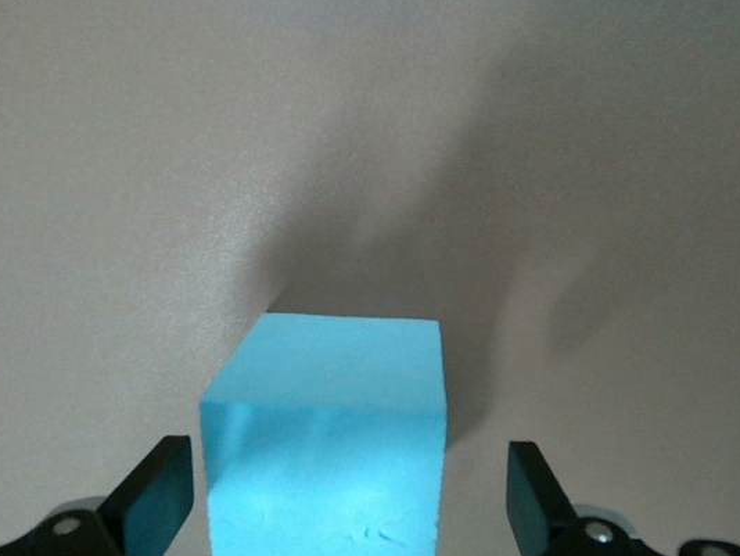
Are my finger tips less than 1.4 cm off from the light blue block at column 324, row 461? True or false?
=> False.
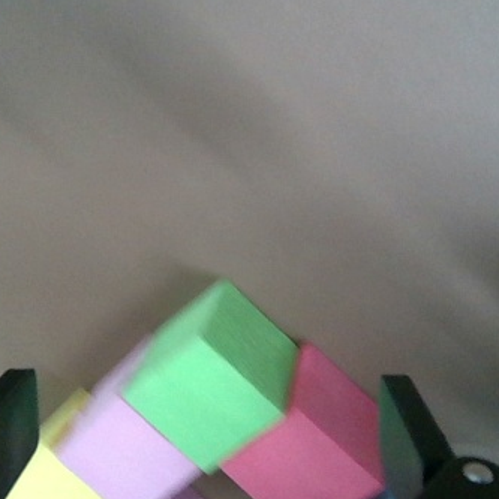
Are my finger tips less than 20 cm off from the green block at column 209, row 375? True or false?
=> True.
